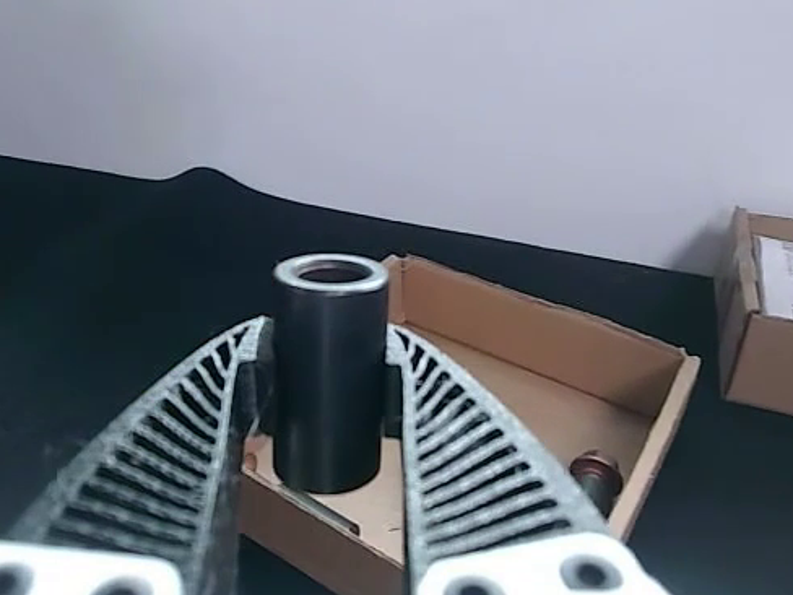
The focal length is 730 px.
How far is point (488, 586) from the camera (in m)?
0.075
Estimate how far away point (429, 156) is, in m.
0.475
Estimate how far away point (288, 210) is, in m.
0.520
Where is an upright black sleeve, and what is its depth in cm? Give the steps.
Position in the image: (325, 405)
Edge pixels: (330, 254), (330, 493)
Span in pixels = 493 - 254 = 239 px
Actual span ~ 4.1 cm
Distance = focal length * actual span / span in pixels = 730 * 4.1 / 239 = 12.5 cm
